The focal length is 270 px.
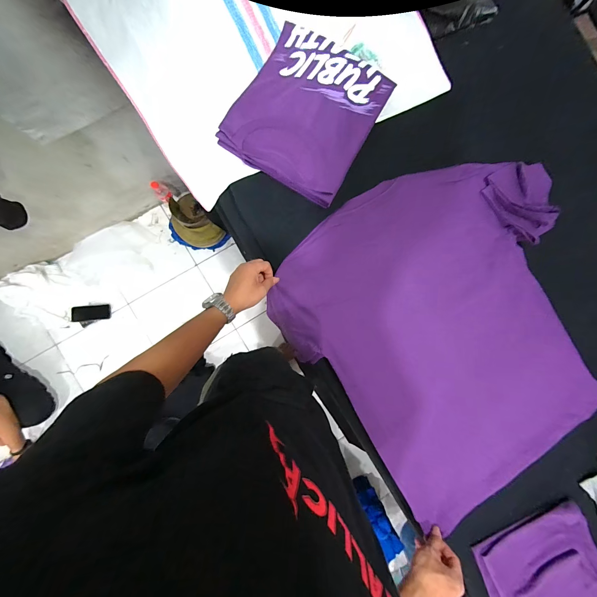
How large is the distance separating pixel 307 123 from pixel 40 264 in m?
1.384

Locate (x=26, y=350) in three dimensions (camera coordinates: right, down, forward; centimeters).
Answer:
(-128.1, 24.6, 125.5)

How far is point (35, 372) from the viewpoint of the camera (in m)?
1.251

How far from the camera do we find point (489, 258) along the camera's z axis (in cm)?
61.4

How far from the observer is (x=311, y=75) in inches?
22.77

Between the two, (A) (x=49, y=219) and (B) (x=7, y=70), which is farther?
(A) (x=49, y=219)

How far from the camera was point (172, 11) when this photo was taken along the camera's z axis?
59.5 centimetres

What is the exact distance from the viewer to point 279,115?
562 mm

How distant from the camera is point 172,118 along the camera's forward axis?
656 millimetres

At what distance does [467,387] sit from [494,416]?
0.270 ft

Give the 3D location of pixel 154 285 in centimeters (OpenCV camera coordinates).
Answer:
(-73.8, -6.5, 136.7)

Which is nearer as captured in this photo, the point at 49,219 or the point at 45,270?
the point at 49,219

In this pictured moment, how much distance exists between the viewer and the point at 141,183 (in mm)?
1193

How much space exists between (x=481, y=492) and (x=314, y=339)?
0.500 m

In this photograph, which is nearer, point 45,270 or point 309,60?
point 309,60

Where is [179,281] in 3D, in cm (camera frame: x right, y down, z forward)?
(-62.2, -9.0, 139.0)

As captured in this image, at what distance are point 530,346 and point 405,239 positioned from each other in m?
0.379

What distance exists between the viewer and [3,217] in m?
0.592

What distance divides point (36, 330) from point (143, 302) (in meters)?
0.486

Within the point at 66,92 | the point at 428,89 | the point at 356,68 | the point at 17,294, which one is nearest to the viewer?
the point at 356,68

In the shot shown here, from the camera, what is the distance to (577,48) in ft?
2.283

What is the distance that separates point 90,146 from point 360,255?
97.9cm

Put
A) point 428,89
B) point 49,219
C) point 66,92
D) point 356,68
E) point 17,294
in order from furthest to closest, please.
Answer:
point 17,294, point 49,219, point 66,92, point 428,89, point 356,68
